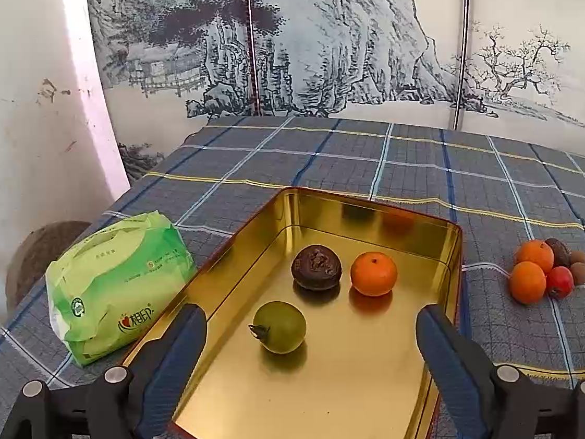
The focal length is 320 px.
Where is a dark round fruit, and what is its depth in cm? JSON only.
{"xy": [317, 267], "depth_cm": 26.0}
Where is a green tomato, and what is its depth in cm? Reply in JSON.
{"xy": [279, 325], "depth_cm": 20.5}
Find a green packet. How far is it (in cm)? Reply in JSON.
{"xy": [111, 286], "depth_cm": 20.2}
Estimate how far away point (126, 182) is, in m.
0.953
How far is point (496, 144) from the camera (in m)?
0.543
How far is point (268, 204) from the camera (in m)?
0.292
